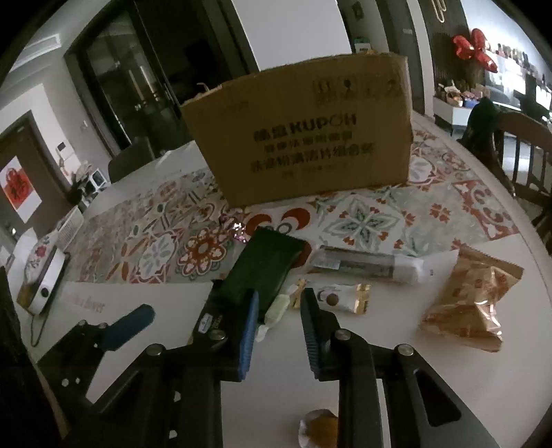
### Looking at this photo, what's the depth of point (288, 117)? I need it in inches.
7.0 inches.

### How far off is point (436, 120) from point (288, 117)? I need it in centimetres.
253.8 centimetres.

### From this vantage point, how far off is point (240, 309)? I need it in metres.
0.099 metres.

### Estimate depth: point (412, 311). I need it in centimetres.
13.0 centimetres.

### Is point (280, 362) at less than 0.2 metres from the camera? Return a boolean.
True

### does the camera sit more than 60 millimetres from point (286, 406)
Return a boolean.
True

